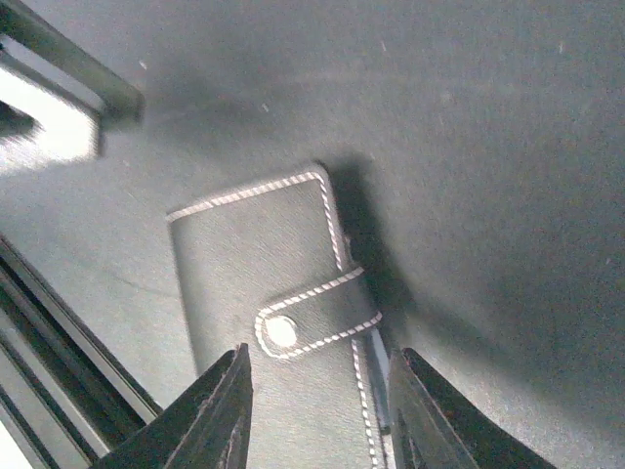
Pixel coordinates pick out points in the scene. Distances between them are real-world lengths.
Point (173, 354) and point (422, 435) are 14 cm apart.
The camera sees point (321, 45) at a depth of 15 cm.
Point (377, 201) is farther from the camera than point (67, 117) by 3 cm.
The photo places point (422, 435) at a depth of 7 cm.
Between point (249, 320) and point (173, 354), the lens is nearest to point (249, 320).
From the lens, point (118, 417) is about 20 cm away.
